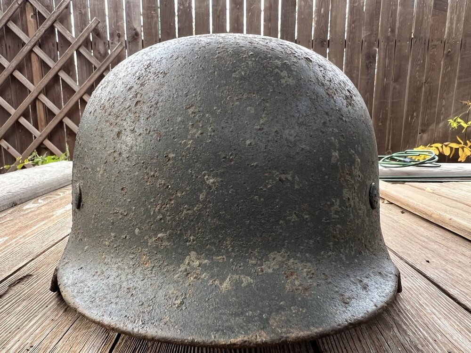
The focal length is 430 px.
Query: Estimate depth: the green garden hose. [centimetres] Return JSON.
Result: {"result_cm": 231.6}
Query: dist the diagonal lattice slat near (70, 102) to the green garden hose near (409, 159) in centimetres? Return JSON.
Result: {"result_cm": 192.0}
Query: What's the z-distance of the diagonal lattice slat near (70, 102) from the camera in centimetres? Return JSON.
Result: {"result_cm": 250.3}
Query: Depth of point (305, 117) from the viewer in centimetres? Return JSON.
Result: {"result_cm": 88.1}
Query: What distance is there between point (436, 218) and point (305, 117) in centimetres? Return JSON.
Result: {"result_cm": 82.9}
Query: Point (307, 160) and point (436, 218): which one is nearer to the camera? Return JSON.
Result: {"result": "point (307, 160)"}
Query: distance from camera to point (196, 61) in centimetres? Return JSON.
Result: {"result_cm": 89.8}
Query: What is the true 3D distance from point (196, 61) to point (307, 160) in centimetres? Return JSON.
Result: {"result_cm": 30.8}
